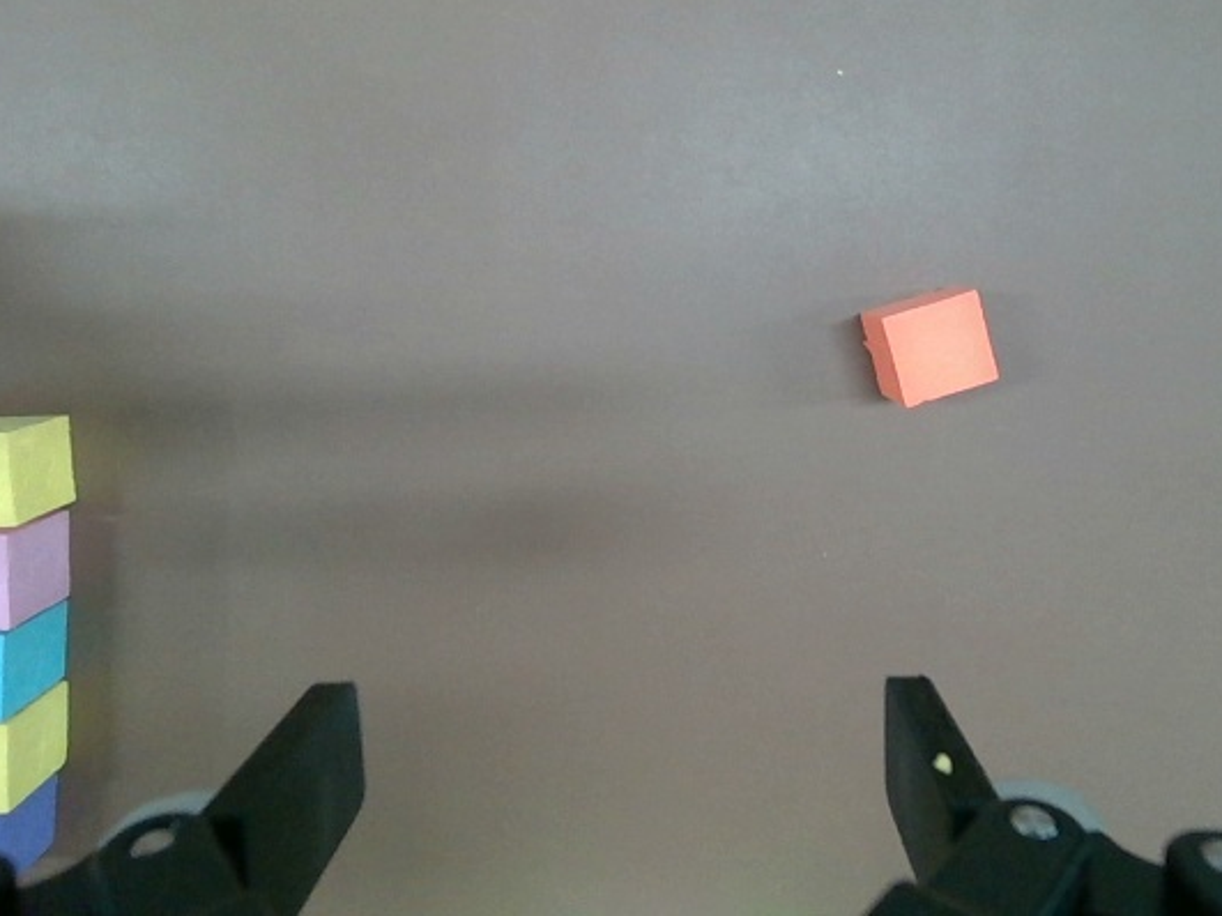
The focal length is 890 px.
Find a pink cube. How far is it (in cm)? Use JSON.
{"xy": [5, 576], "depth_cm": 55.4}
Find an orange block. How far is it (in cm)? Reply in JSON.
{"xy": [926, 341], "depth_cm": 54.6}
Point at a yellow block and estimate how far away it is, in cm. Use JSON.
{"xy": [5, 466], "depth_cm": 54.1}
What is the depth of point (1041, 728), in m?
0.65
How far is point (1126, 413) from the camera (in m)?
0.62
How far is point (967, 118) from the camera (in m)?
0.59
